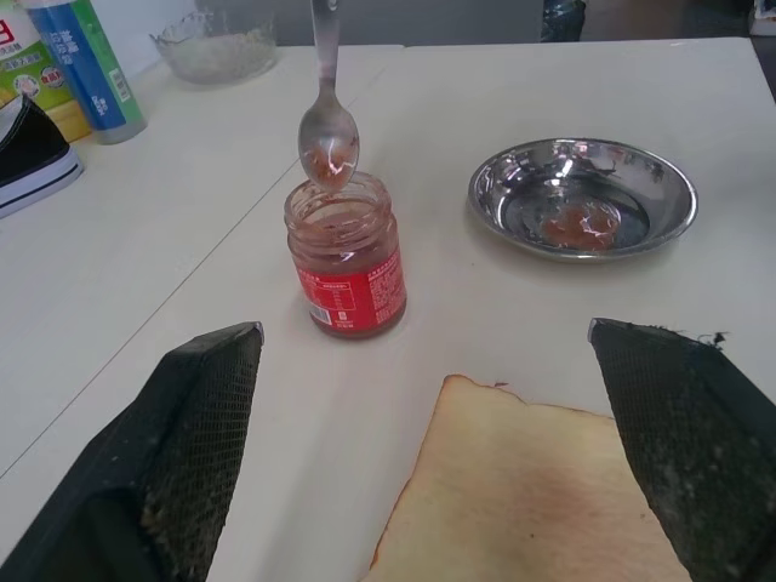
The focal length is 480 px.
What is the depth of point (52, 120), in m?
0.53
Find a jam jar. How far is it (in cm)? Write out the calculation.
Location: (343, 235)
Opposite edges: (296, 266), (398, 248)
Apparent size = √((398 - 296)² + (266 - 248)²) = 104 px
Real size ≈ 5.2 cm
Distance = focal length × real size / apparent size = 480 × 5.2 / 104 = 24.0 cm
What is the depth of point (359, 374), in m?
0.25
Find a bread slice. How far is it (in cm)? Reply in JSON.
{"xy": [521, 491], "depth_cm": 18.6}
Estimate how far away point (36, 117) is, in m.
0.46
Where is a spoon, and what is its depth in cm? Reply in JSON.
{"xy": [327, 127], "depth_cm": 20.6}
